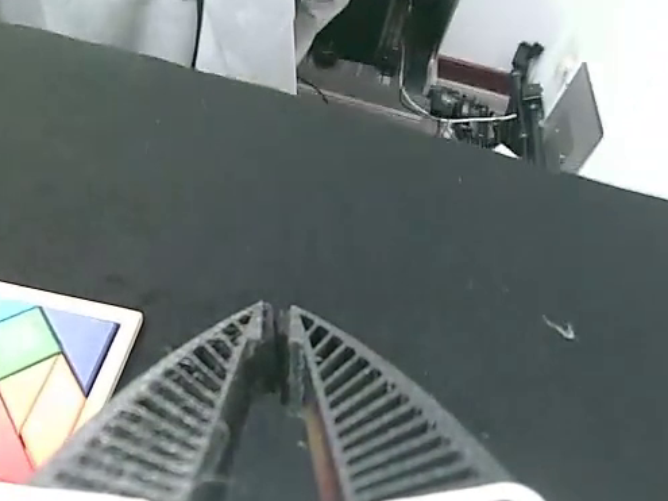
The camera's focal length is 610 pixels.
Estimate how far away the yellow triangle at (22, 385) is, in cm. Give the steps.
Real size ≈ 2.0 cm
Endpoints: (7, 378), (39, 394)
Apparent size = √((39 - 7)² + (394 - 378)²) = 36 px
Distance from the camera = focal length · real size / apparent size = 610 · 2.0 / 36 = 33.9 cm
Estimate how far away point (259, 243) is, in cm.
42.5
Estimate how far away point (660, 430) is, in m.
0.38
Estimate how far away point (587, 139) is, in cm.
128.0
